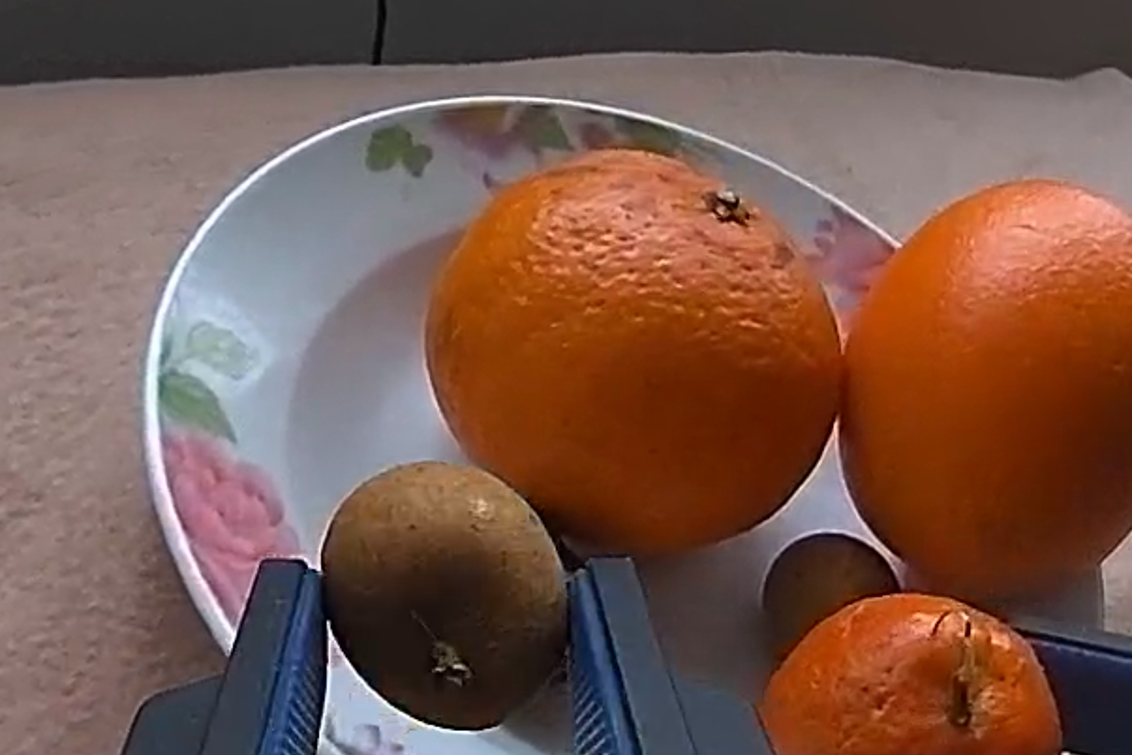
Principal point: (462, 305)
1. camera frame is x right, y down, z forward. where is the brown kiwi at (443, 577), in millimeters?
0, 28, 115
